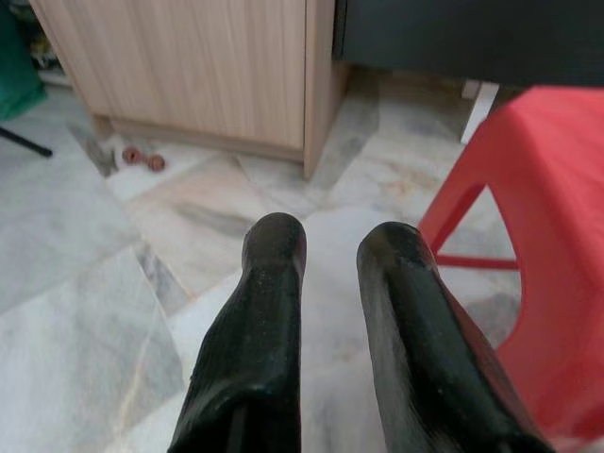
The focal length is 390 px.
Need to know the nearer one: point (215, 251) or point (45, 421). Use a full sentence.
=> When point (215, 251) and point (45, 421) are compared by distance to the camera, the closer is point (45, 421).
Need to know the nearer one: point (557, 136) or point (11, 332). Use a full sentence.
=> When point (557, 136) and point (11, 332) are compared by distance to the camera, the closer is point (557, 136).
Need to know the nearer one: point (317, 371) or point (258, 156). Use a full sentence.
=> When point (317, 371) and point (258, 156) are compared by distance to the camera, the closer is point (317, 371).
